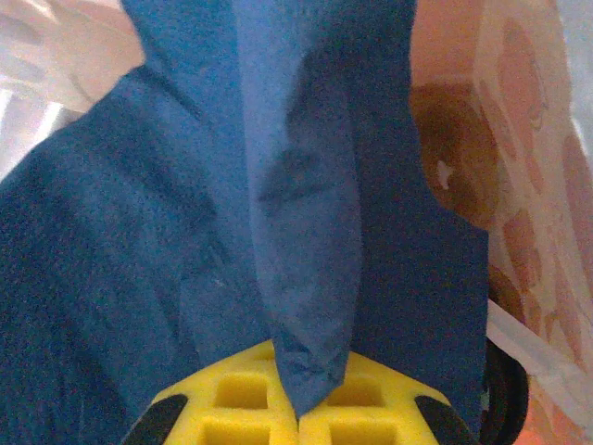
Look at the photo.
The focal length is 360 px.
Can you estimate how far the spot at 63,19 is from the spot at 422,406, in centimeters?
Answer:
12.0 cm
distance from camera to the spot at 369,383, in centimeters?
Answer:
The camera is 7.0 cm from the spot at 369,383.
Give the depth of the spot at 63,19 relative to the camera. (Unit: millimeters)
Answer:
It's 92 mm away.
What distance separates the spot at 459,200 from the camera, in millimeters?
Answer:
Maybe 262 mm.
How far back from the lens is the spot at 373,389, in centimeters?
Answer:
Maybe 6.9 cm.
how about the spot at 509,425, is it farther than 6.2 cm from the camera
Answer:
Yes.
